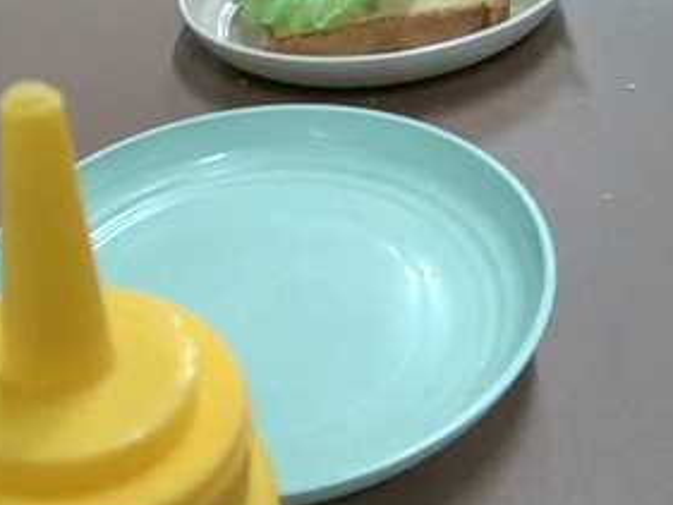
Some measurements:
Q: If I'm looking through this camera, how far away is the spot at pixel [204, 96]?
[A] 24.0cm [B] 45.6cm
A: B
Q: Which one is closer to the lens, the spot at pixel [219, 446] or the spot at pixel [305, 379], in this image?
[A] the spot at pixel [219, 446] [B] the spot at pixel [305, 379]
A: A
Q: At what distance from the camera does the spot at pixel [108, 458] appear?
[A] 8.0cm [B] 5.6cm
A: A
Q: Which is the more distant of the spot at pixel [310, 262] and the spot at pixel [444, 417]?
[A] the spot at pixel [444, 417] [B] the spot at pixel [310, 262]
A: B
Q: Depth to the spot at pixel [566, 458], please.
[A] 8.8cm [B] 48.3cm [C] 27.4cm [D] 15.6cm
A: C
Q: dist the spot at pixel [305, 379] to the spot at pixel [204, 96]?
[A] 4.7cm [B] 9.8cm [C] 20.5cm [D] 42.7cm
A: C
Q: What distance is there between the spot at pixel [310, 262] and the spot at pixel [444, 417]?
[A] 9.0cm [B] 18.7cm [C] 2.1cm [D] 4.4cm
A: A
